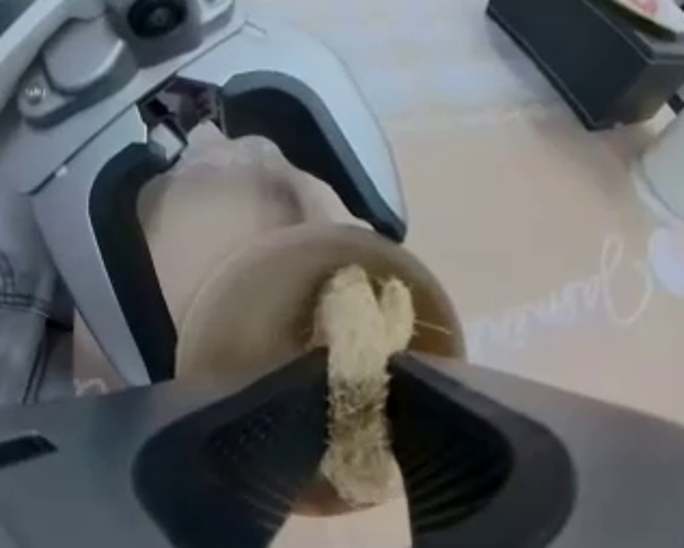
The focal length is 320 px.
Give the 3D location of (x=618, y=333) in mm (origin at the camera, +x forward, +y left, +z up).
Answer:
(182, -184, -51)

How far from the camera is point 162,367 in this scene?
123 millimetres

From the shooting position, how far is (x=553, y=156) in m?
0.222

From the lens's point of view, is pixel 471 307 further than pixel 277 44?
Yes

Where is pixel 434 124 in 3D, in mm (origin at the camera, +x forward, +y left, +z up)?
(229, -73, 116)

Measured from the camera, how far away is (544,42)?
226mm

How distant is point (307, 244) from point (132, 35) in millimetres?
104

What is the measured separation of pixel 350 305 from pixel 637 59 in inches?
10.96

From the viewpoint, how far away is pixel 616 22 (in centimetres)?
15.3

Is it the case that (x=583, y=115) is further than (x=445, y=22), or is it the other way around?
(x=445, y=22)

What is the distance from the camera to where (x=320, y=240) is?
143 millimetres

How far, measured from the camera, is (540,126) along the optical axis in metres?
0.230

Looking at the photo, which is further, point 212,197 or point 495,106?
point 495,106

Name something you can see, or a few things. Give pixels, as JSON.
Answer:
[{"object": "bowl", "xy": [249, 281]}, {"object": "sponge", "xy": [363, 359]}]

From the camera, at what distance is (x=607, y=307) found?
18.7 cm

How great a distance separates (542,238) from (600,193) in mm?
82

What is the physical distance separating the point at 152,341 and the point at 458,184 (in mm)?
202

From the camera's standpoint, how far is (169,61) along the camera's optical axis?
89 millimetres
